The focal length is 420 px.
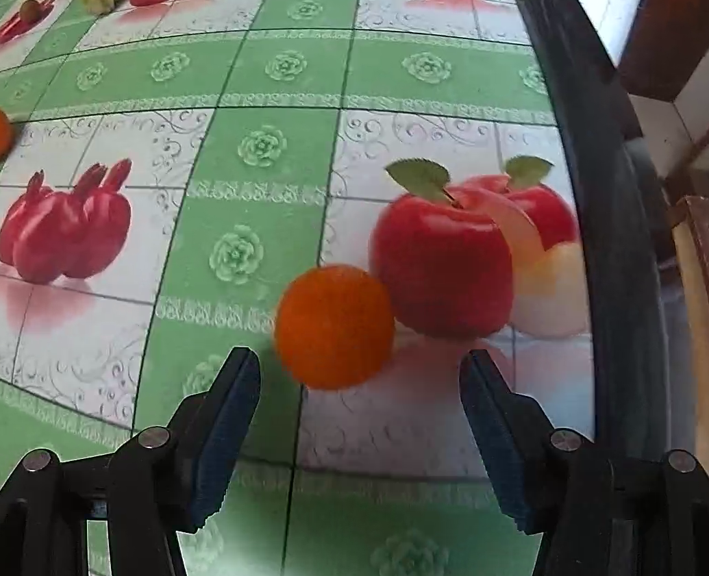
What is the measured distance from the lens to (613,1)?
63.5 centimetres

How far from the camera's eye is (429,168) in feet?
0.511

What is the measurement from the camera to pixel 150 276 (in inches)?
5.70

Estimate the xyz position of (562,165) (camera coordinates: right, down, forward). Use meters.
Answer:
(0.086, -0.049, 0.153)

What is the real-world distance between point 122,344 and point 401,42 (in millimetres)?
185

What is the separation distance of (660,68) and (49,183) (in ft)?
5.079

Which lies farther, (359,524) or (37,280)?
(37,280)

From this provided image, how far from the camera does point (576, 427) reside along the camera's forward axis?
0.119 meters

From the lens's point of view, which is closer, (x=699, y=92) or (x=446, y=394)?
(x=446, y=394)

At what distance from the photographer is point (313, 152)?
6.33 inches

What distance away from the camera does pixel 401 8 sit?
19.5cm

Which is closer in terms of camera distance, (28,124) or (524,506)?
(524,506)

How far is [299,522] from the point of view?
0.115m

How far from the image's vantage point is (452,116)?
0.165 meters

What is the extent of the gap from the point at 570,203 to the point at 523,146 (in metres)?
0.031

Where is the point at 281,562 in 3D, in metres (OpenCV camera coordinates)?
(-0.022, 0.086, 0.110)

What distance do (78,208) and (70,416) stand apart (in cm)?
9.1
